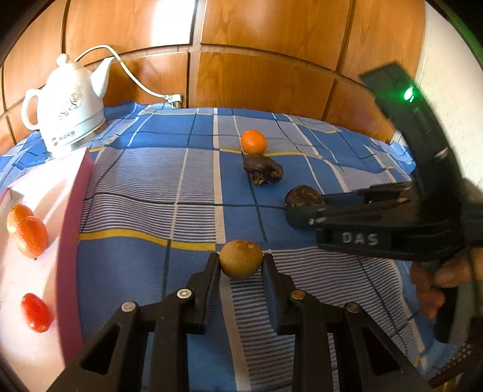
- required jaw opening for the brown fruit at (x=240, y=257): 2.6 cm.
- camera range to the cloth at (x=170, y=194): 17.4 cm.
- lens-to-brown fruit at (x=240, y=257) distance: 10.6 cm.
